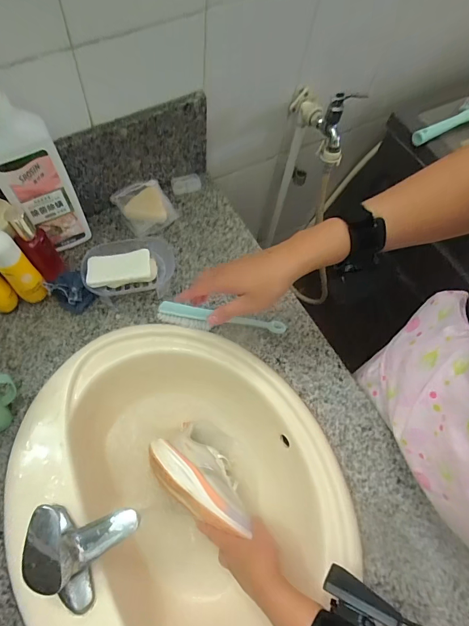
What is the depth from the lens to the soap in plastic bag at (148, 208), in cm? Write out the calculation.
Edge pixels: (130, 185), (160, 231)
Physical size parallel to the image plane ≈ 10.7 cm
Size in the image = √((160 − 130)² + (231 − 185)²) = 55 px
Focal length ≈ 350 px
Distance = focal length × physical size ÷ size in the image = 350 × 10.7 ÷ 55 = 68.1 cm
